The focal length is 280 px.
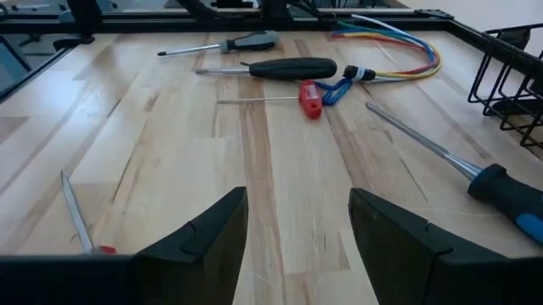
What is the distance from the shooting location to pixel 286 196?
0.227m

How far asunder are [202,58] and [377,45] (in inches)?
12.50

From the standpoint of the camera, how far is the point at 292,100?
345mm

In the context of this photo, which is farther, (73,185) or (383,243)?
(73,185)

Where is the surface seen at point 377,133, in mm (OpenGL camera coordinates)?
(111, 22, -297)

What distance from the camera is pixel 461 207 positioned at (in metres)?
0.222

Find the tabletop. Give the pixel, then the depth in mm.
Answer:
[280,203], 222 mm

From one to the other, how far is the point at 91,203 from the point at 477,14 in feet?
2.950

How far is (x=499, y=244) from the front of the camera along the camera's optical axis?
7.75 inches

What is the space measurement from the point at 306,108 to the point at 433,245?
10.43 inches

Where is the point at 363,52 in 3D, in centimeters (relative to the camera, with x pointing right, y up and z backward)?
(15.2, 17.6, -47.4)

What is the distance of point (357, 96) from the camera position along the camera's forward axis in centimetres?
35.8

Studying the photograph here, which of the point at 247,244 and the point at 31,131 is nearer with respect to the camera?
the point at 247,244

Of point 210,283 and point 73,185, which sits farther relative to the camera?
point 73,185

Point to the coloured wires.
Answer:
(433, 56)

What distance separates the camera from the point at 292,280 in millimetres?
175

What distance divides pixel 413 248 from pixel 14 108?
17.03 inches

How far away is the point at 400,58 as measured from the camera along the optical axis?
457mm

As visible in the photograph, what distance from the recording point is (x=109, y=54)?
44.5cm
